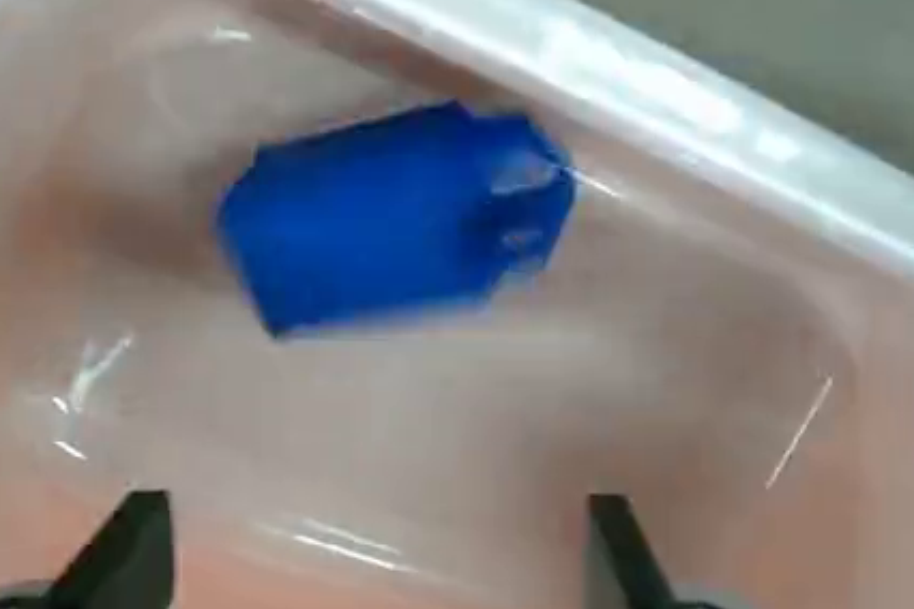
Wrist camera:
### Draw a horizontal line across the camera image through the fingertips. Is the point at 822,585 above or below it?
below

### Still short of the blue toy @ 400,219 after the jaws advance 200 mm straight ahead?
no

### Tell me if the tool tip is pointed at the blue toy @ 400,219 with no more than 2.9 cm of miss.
no

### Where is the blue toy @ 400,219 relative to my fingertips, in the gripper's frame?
left by 1 mm, up by 47 mm, forward by 97 mm

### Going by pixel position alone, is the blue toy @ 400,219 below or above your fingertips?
above

